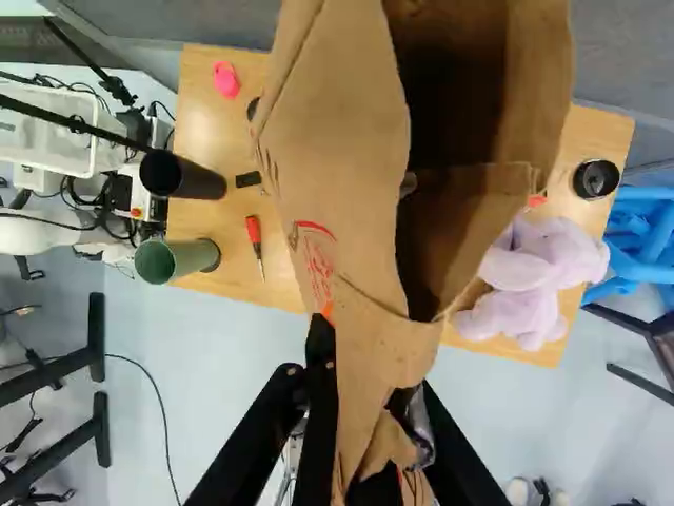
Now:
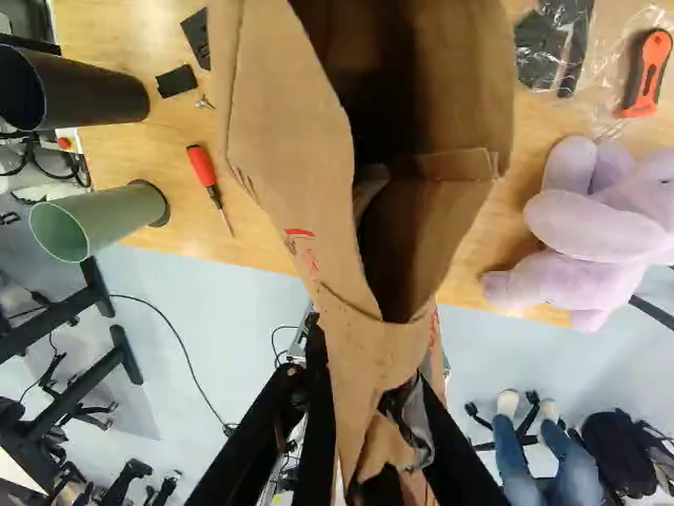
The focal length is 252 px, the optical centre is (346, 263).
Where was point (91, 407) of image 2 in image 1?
[43, 494]
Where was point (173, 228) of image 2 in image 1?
[217, 274]
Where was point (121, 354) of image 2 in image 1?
[97, 426]
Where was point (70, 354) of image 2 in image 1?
[45, 422]
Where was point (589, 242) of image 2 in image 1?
[511, 277]
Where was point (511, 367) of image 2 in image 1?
[514, 449]
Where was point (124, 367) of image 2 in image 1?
[96, 443]
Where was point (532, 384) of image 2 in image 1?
[539, 470]
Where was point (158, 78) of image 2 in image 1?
[237, 176]
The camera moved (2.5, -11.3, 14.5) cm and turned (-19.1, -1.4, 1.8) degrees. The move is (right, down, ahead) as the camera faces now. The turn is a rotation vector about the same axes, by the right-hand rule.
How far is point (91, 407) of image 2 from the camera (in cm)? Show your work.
In image 1: (43, 494)
Lens distortion: too large to triangulate
Depth ~ 212.4 cm
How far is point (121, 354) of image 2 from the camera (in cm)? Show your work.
In image 1: (97, 426)
Lens distortion: too large to triangulate
Depth ~ 173.3 cm
